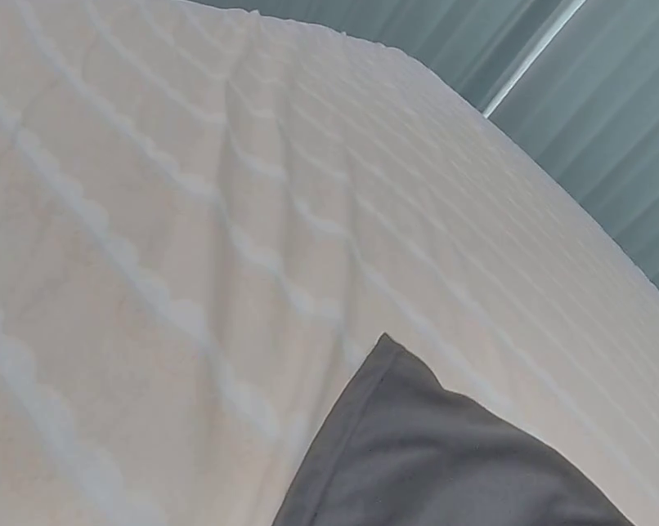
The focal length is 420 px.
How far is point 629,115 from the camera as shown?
1.20m

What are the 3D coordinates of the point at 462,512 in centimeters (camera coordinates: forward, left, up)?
(18.4, -6.8, -12.6)

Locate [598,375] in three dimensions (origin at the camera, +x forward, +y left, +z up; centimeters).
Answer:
(40.4, -29.8, -11.5)

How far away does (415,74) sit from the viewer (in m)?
1.03

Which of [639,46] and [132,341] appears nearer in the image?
[132,341]

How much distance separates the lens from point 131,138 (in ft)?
0.97

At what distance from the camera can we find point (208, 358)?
194 mm

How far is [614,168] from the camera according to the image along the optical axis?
1.28 metres

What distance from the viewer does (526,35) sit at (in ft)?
4.25

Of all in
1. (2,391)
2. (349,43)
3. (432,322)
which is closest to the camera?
(2,391)

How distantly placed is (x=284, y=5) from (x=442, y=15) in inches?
26.52

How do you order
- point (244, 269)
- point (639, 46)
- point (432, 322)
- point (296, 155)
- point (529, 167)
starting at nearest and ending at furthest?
point (244, 269) < point (432, 322) < point (296, 155) < point (529, 167) < point (639, 46)

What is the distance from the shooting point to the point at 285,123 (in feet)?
1.38

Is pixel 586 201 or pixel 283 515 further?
pixel 586 201

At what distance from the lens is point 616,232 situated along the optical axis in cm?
132.7

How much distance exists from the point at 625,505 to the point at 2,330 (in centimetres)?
44.6

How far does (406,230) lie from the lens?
390 millimetres

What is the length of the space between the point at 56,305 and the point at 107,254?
42 millimetres

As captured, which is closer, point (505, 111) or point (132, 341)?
point (132, 341)

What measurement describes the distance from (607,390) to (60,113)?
56.6 cm

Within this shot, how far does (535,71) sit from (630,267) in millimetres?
754

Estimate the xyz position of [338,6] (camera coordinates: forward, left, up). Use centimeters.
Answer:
(159.1, -2.1, 101.7)

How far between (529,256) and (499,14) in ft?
3.95
